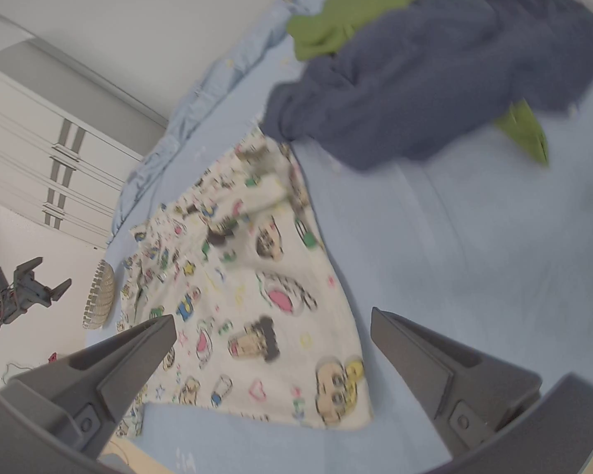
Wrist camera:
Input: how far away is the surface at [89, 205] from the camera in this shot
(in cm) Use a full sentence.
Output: Measured from the camera, the surface at [89, 205] is 137.4cm away.
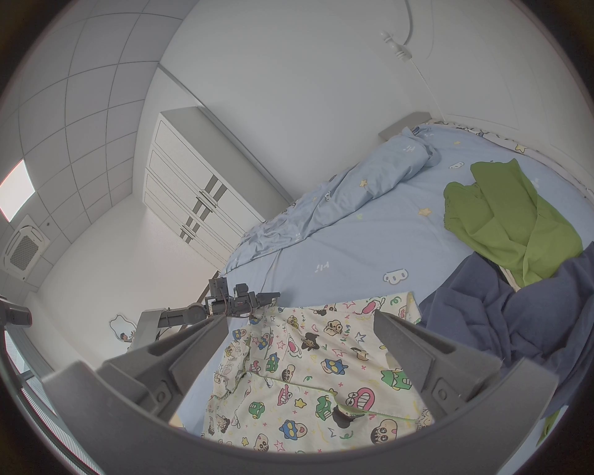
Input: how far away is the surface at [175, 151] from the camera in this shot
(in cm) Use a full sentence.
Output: Measured from the camera, the surface at [175, 151] is 118.0cm away.
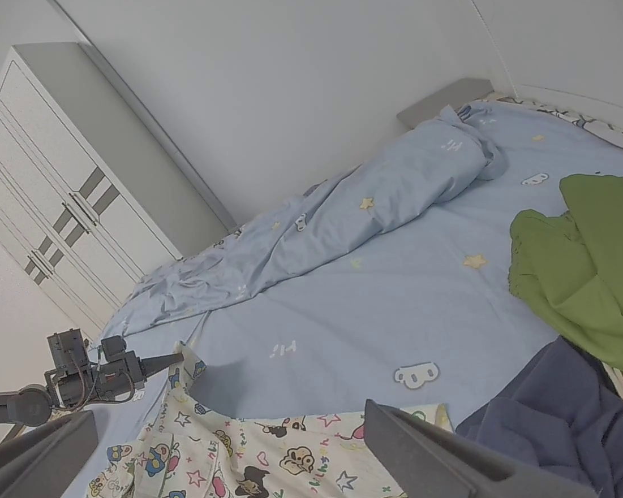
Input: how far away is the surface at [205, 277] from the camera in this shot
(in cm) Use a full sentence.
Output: Measured from the camera, the surface at [205, 277] is 80.9cm away.
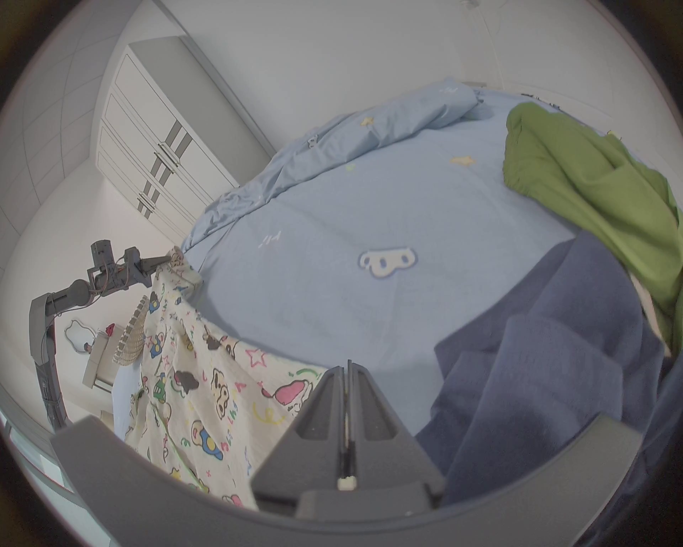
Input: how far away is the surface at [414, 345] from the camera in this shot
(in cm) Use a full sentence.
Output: Measured from the camera, the surface at [414, 345] is 10.8cm away.
